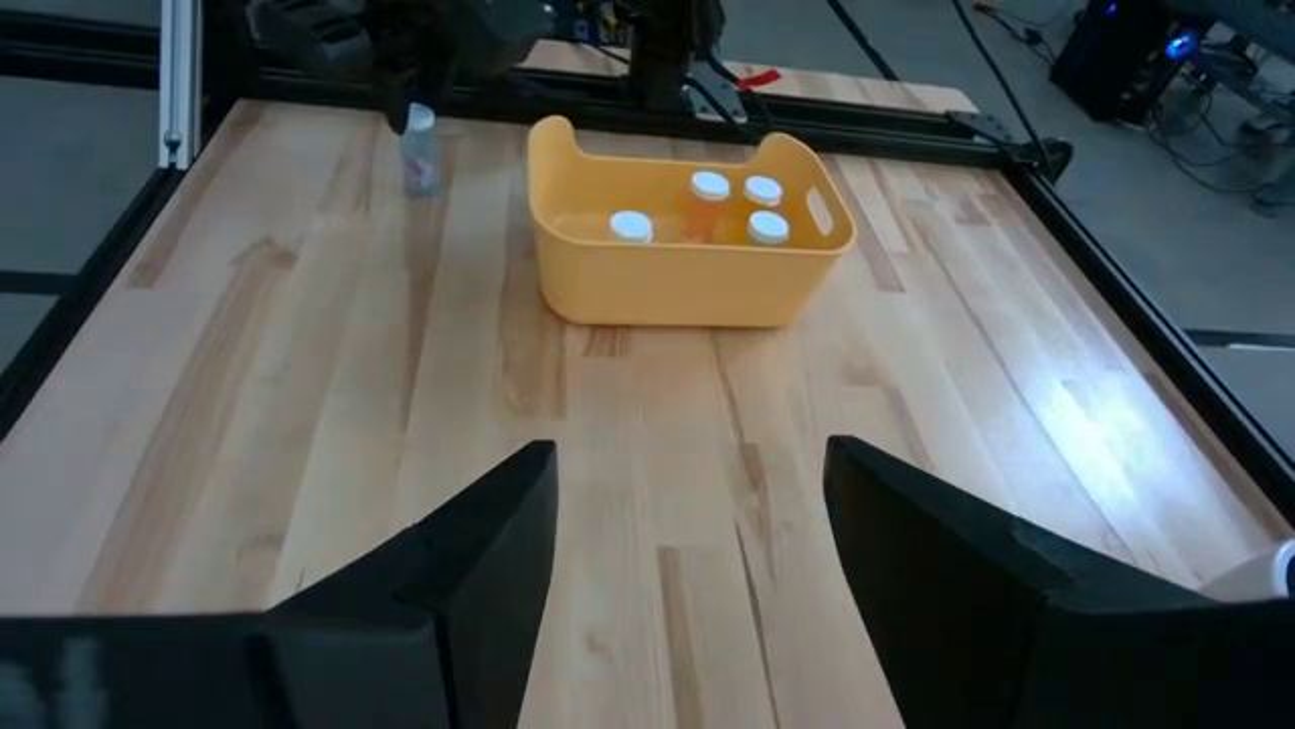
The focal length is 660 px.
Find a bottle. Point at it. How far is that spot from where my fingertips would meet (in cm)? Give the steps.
Where the fingertips would meet: pixel (709, 472), depth ~ 10.9 cm
Bottle: pixel (419, 150), depth ~ 47.4 cm
Forward = object depth - fingertip depth = 47.4 - 10.9 = 36.5 cm
Right of the fingertips ~ -17.2 cm
Down from the fingertips ~ -16.9 cm
Straight-line distance = sqrt(forward**2 + right**2 + down**2) = sqrt(36.5**2 + (-17.2)**2 + (-16.9)**2) = 43.7 cm
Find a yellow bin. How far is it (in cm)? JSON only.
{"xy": [668, 282], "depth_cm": 39.3}
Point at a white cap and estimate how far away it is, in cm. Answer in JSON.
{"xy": [771, 231], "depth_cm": 42.2}
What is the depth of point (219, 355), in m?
0.37
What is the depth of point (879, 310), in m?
0.48
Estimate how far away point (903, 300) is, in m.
0.50
